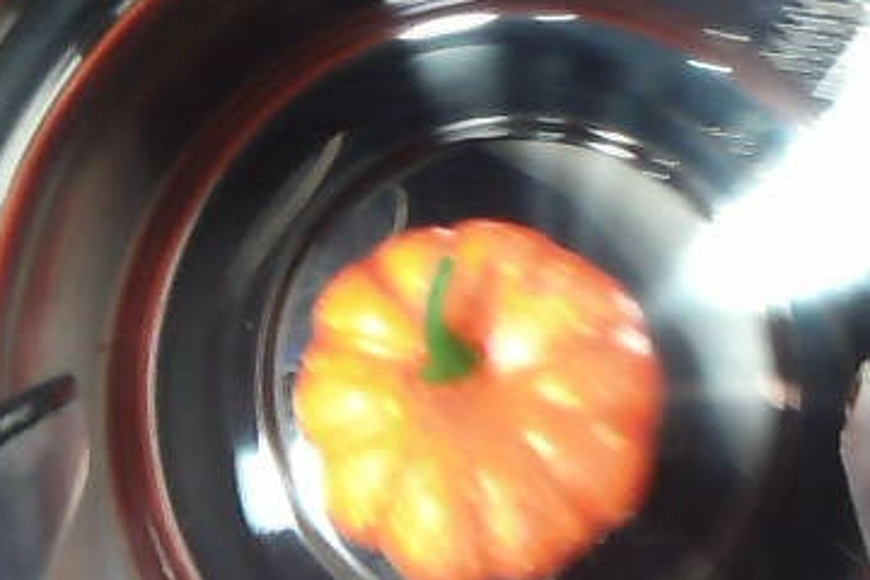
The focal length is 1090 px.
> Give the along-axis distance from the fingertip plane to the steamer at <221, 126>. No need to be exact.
Estimated 13 centimetres.
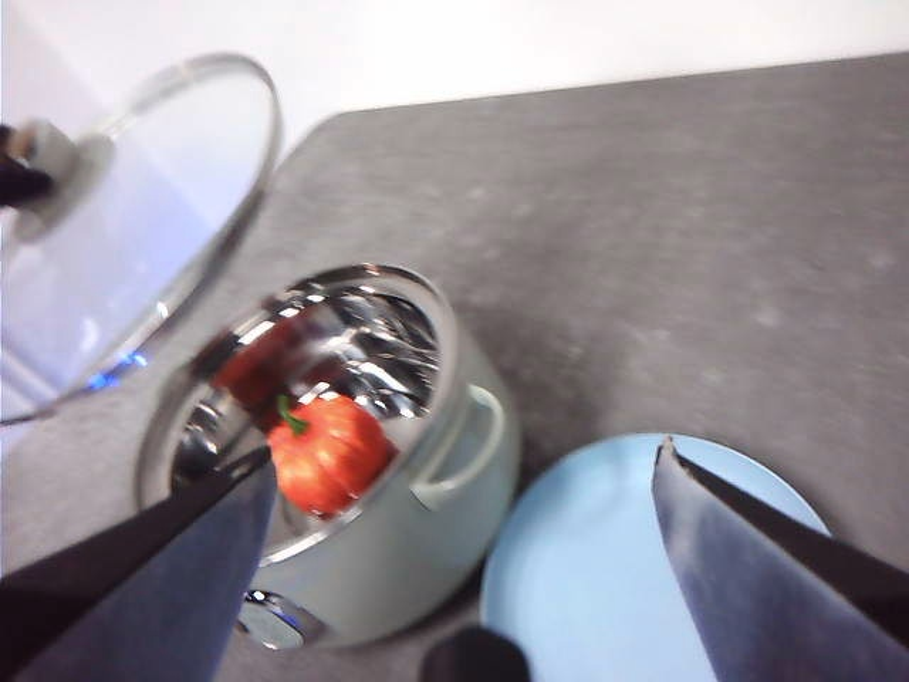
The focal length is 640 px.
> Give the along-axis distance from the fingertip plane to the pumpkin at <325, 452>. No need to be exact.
Estimated 24 centimetres.
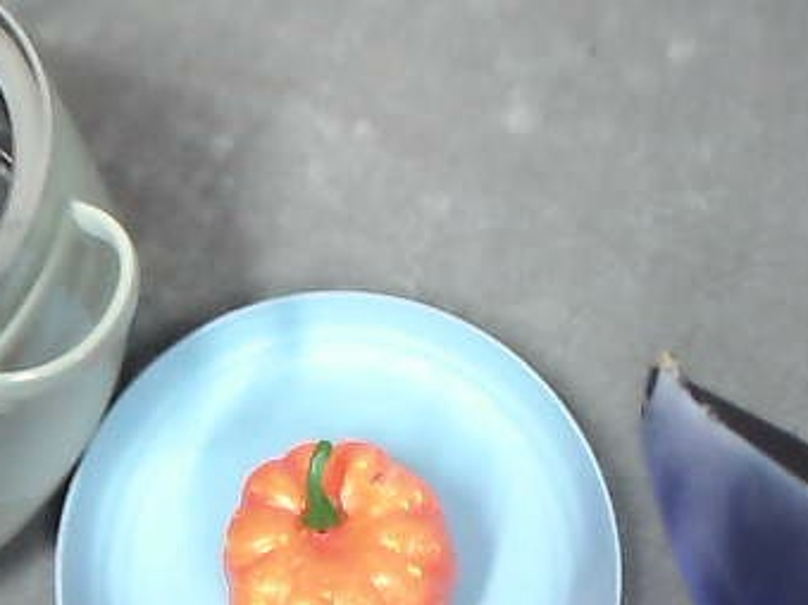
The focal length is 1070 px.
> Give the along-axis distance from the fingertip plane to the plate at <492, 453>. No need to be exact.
Estimated 23 centimetres.
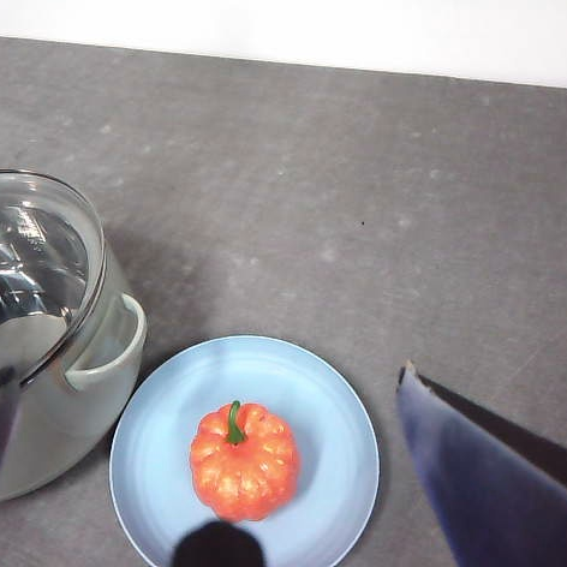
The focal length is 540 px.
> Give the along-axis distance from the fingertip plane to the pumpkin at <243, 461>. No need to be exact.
Estimated 18 centimetres.
